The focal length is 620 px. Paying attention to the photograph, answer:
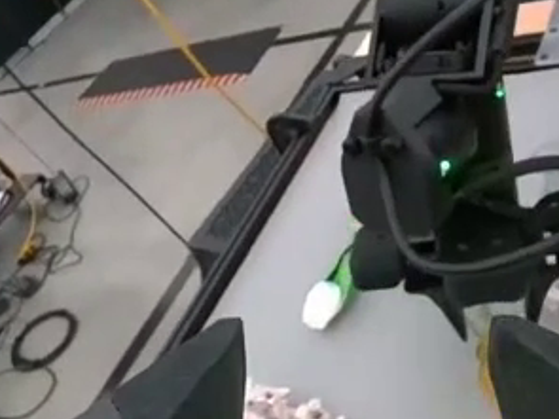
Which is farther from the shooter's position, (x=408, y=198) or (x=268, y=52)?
(x=268, y=52)

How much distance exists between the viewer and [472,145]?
1.175 ft

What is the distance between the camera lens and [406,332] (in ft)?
1.79

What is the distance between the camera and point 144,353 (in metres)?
2.01

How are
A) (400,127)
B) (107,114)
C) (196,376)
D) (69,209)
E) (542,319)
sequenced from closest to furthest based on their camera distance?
(196,376), (400,127), (542,319), (69,209), (107,114)

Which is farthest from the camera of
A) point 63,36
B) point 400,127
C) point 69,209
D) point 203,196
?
point 63,36

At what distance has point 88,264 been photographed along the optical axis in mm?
2579

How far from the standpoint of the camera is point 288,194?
77.5cm

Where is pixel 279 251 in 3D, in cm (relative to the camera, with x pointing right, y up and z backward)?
(0.1, -4.9, -70.8)

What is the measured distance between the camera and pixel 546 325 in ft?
1.60

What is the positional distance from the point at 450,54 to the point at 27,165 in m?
3.44

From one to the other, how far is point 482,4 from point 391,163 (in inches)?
3.80

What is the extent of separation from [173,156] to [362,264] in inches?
100.50

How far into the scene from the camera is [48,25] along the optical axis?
5.47m

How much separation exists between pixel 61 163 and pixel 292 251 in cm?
299.4

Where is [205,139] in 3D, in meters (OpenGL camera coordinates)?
(-0.337, 0.319, -2.866)

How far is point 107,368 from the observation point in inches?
80.44

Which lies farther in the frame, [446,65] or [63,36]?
[63,36]

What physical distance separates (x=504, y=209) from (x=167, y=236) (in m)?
2.16

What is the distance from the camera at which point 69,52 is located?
15.977ft

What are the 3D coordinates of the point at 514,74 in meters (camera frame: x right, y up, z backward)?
(0.284, 0.162, -0.737)

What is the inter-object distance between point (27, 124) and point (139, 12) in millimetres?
1258
